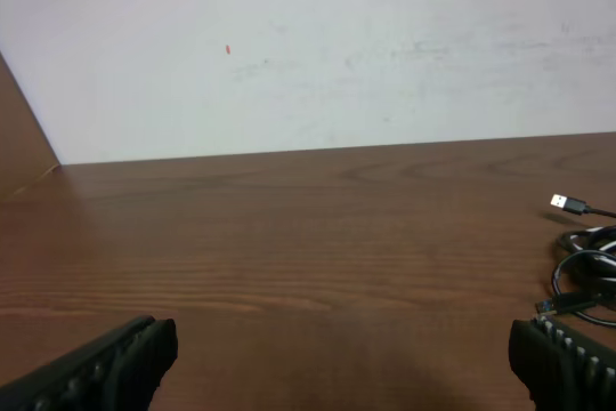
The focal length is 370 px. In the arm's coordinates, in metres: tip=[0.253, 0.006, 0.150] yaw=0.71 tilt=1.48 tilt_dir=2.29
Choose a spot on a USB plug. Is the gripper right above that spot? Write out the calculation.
USB plug: pixel (566, 204)
Spot straight below the gripper: below the picture
Offset right in the picture ≈ 0.213 m
Offset up in the picture ≈ 0.254 m
Picture right, in the arm's axes = (cos(yaw), sin(yaw)) = (cos(0.71), sin(0.71)) = (0.758, 0.652)
Picture up, in the arm's axes = (-sin(yaw), cos(yaw)) = (-0.652, 0.758)
Move = offset right × picture right + offset up × picture up = 0.213 × (0.758, 0.652) + 0.254 × (-0.652, 0.758) = (-0.004, 0.331) m
Goal = tip + move = (0.253, 0.006) + (-0.004, 0.331) = (0.249, 0.337) m
Distance to move = √((-0.004)² + 0.331²) = 0.331 m
Lined up (within 0.02 m)? 0.331 ≥ 0.02, so no
